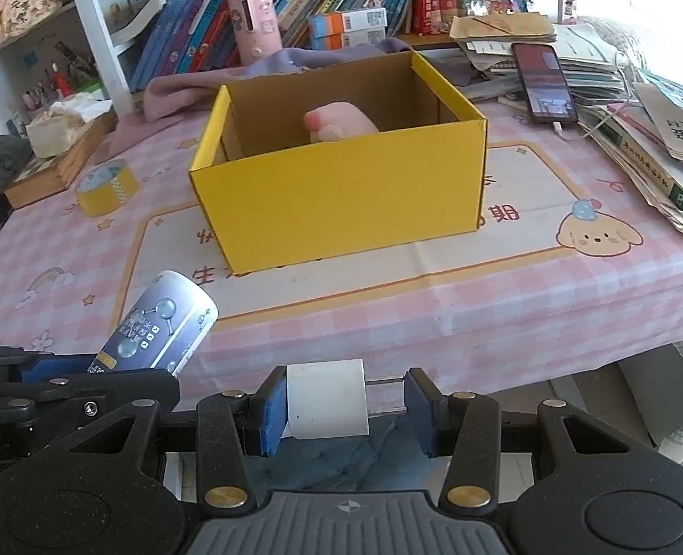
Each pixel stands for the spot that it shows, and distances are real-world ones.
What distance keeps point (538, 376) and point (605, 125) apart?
362 mm

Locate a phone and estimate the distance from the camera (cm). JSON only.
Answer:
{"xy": [546, 82], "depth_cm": 51.9}

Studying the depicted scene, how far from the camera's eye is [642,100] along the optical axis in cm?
42.2

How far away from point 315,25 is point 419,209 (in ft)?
1.792

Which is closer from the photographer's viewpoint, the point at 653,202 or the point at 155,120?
the point at 653,202

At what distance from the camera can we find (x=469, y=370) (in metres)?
0.388

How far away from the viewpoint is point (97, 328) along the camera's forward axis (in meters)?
0.366

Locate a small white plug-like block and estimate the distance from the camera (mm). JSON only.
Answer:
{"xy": [326, 398], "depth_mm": 132}

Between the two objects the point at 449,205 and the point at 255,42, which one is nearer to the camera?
the point at 449,205

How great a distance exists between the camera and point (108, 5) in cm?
66.3

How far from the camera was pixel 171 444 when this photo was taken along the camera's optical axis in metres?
0.083

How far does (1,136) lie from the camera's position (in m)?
0.689

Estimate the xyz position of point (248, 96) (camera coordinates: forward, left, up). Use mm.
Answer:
(467, 114, 222)

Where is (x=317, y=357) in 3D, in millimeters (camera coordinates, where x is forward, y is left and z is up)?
(342, 20, -66)

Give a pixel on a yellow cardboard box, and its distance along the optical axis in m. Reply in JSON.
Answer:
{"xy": [344, 204], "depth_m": 0.344}

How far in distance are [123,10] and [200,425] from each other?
41.85 inches

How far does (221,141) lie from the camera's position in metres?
0.395

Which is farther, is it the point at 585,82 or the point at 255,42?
the point at 255,42

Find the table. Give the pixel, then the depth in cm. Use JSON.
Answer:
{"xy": [471, 309], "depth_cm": 32.9}

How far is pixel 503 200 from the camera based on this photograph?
0.416 metres

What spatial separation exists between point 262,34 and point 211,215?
1.725 ft
